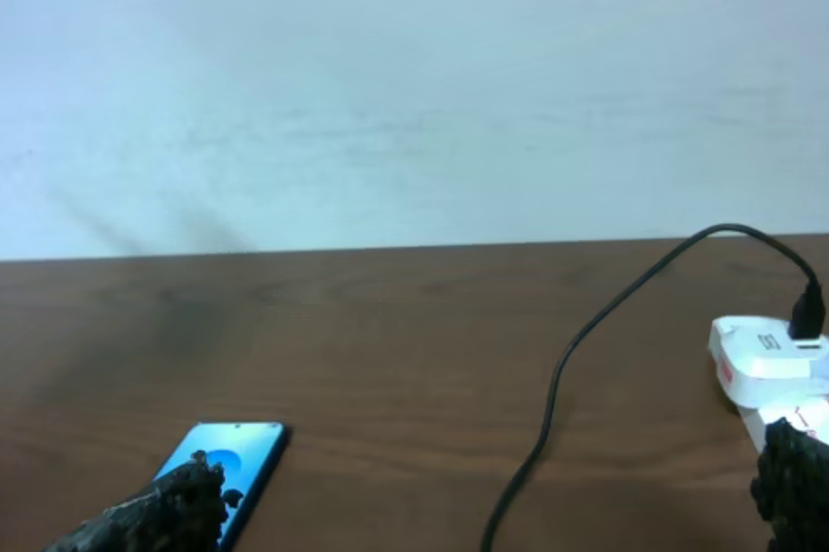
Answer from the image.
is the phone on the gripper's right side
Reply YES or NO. NO
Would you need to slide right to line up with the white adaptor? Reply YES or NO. YES
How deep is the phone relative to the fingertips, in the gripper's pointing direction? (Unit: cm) About 21.8 centimeters
